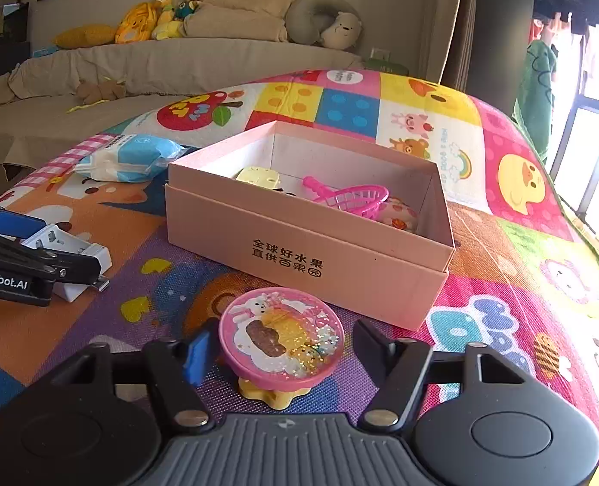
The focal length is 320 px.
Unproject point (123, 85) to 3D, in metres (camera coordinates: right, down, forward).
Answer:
(-0.817, -0.745, 1.206)

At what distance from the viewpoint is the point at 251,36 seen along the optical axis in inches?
42.94

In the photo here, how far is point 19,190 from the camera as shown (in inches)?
10.90

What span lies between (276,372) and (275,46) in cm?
127.5

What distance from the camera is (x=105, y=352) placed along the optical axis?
0.07 metres

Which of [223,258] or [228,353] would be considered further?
[223,258]

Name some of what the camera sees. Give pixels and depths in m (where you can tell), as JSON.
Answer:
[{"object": "pink net scoop", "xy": [350, 199]}, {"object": "pink box", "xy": [312, 253], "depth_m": 0.201}, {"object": "pink toy table", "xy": [282, 339], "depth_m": 0.118}, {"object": "bright play mat", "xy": [497, 258], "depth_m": 0.308}]

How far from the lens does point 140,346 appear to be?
0.525ft

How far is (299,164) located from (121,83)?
1.36m

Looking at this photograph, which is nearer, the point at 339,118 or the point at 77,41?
the point at 339,118

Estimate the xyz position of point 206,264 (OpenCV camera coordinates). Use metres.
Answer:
(-0.070, 0.016, 0.233)

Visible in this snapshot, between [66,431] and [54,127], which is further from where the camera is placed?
[54,127]

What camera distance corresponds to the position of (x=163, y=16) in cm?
120.8

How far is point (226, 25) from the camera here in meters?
1.09

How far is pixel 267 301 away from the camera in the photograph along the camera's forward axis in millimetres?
132

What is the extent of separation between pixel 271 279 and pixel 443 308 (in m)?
0.14

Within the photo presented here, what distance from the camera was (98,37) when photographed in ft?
3.95

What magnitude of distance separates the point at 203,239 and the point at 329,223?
9.7 cm
